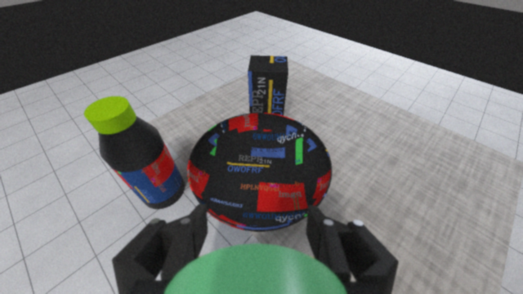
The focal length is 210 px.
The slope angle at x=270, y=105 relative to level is 90 degrees.
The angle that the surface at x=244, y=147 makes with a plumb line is 62 degrees.
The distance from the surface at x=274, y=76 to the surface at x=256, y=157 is 4.1 in.
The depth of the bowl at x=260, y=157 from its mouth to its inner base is 1.5 in.
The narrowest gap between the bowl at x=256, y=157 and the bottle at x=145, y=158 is 0.5 in.
